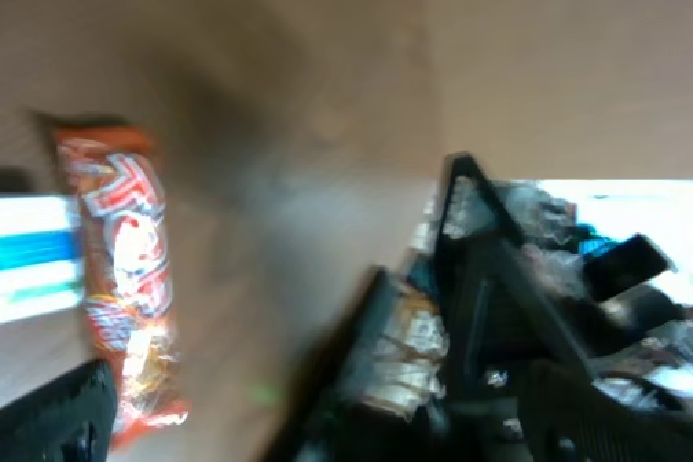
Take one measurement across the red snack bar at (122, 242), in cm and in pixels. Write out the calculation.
Real span: about 17.9 cm
Edges: (103, 129), (153, 428)
Apparent span = sqrt((153 - 103)^2 + (428 - 129)^2) = 303 px
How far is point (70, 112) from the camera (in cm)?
22.5
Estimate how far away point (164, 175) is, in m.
0.276
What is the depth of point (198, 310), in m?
0.304
